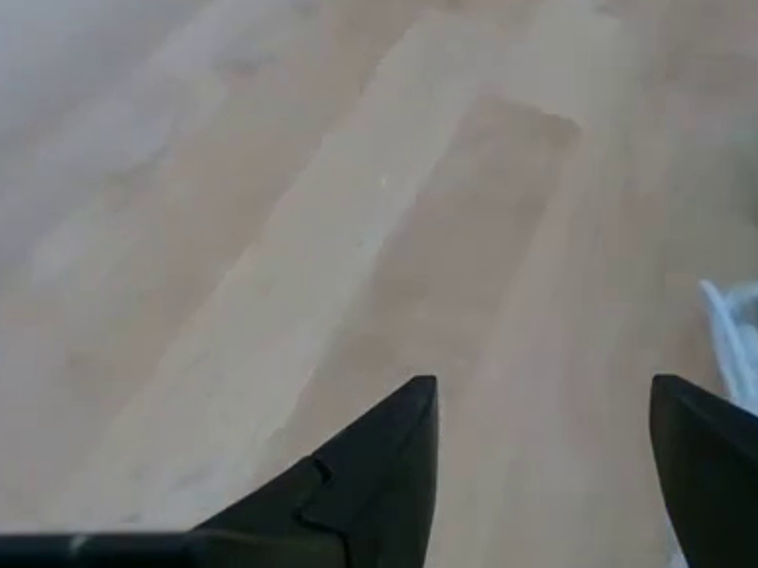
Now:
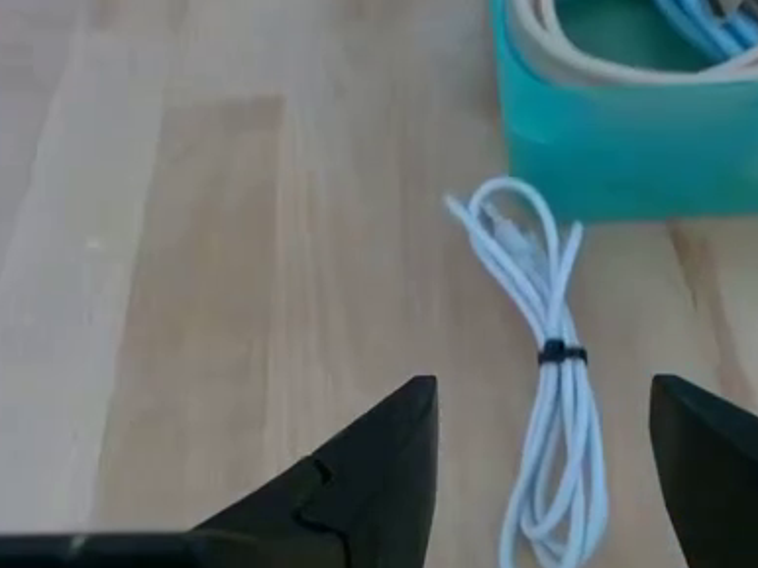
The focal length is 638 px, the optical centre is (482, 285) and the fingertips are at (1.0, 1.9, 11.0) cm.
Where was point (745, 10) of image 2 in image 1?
out of view
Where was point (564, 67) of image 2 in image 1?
out of view
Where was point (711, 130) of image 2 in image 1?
out of view
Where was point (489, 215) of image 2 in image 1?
[740, 316]
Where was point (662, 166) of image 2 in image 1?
out of view
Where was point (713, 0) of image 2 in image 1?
out of view
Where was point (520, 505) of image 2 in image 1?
out of view
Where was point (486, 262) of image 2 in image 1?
[720, 356]
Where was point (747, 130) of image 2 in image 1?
out of view
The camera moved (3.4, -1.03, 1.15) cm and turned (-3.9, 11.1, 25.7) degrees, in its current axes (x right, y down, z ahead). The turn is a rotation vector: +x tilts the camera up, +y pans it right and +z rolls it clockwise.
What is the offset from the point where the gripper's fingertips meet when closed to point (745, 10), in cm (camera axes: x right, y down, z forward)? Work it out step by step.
In image 1: out of view, so can't triangulate
Depth: about 23.2 cm
Right of the camera: about 9.7 cm
Down from the camera: about -10.1 cm
From the fingertips = (right, down, depth) - fingertips = (9.7, -10.1, 23.2) - (1.0, 1.9, 11.0) = (8.7, -12.0, 12.2) cm
Between the fingers? no
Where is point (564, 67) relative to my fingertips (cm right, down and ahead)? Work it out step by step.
In image 1: out of view, so can't triangulate
Depth: about 21.0 cm
Right of the camera = (x - centre x) * depth / focal length = (564 - 482) * 21.0 / 638 = 2.7 cm
Down from the camera = (y - centre y) * depth / focal length = (67 - 285) * 21.0 / 638 = -7.2 cm
From the fingertips = (right, down, depth) - fingertips = (2.7, -7.2, 21.0) - (1.0, 1.9, 11.0) = (1.7, -9.1, 10.0) cm
Between the fingers? no
